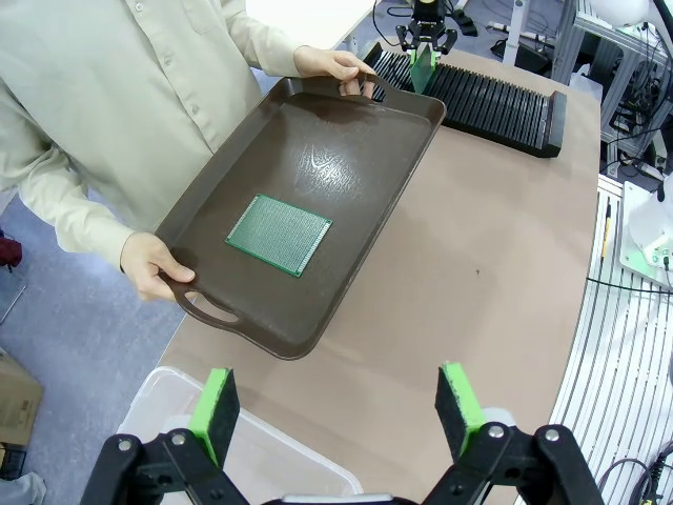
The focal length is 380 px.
Question: What's the grasp width for the flat PCB seen at (279, 233)? I need it in inches. Round it. Number only.
Answer: 3

Question: Tell me the distance from the camera to the tray. I need it in inches. Round it. Number only.
Answer: 20

Question: At what distance from the camera does the tub appear? I need it in inches. Round it. Number only.
Answer: 19

Question: How far off is the flat PCB seen at (279, 233) from whoever took this picture? I need it in inches. Round it. Number only.
Answer: 19

